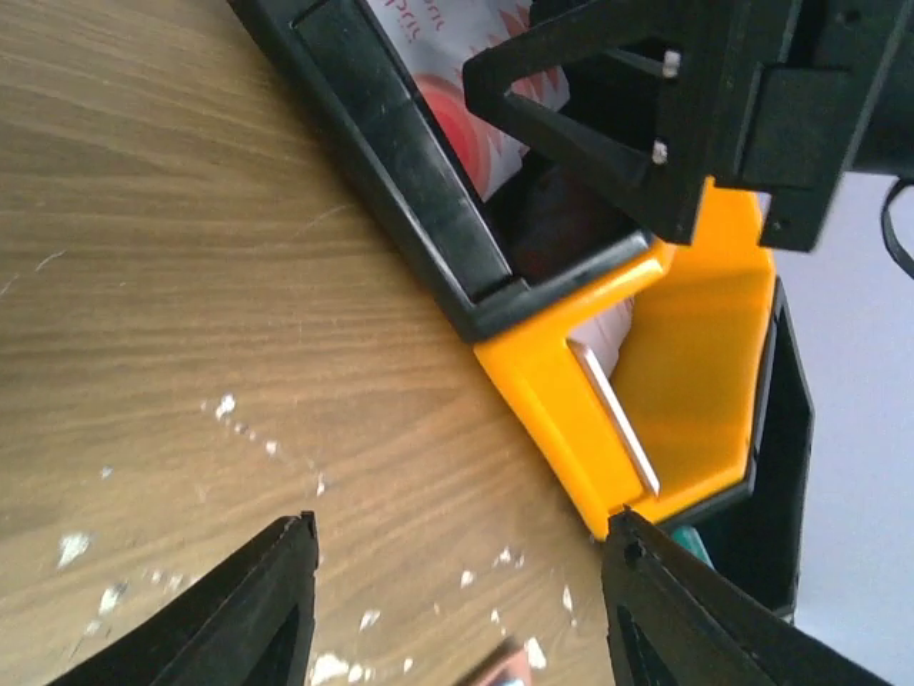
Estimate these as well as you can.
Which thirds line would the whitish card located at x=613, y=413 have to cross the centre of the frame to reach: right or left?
Left
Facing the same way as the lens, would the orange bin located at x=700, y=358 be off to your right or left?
Right
